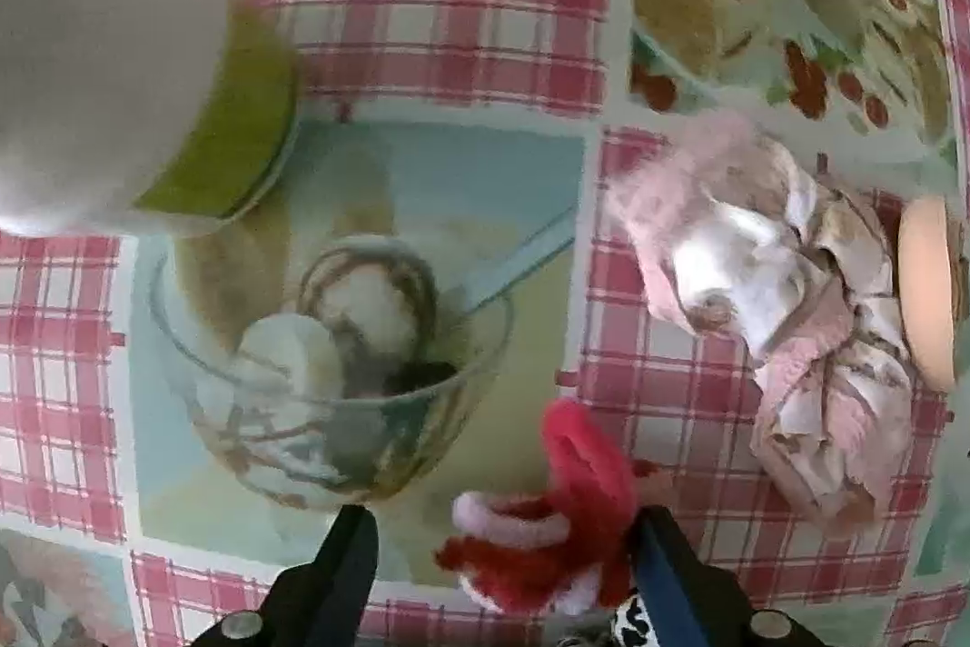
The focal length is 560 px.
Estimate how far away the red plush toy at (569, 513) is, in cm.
11.7
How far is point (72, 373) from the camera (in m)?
0.12
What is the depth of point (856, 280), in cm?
10.6
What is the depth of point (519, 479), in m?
0.13
